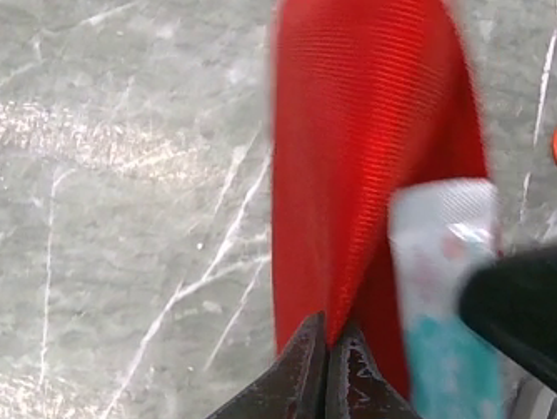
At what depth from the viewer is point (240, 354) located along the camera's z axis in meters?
0.313

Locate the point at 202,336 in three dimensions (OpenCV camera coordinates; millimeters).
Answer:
(-35, 60, 313)

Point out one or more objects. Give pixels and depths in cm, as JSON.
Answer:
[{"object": "packet", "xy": [444, 301], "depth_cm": 13.5}]

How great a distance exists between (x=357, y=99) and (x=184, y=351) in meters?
0.213

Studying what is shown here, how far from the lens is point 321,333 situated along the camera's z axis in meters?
0.129

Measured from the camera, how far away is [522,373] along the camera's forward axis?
32.0 cm

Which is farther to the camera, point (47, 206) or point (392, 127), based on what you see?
point (47, 206)

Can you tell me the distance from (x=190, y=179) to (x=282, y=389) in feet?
0.743

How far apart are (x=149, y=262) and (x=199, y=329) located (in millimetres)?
39

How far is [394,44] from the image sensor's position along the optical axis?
0.120m

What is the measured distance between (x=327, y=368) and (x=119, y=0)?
257 mm

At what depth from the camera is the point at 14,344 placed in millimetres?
306

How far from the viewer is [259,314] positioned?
31.5 cm

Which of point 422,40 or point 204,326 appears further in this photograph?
point 204,326

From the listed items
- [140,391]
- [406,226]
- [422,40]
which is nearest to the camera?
[422,40]

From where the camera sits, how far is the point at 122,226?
313 mm

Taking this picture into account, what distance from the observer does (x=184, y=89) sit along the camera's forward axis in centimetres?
31.9

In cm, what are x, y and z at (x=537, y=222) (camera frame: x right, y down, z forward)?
(13.6, 0.7, 32.9)
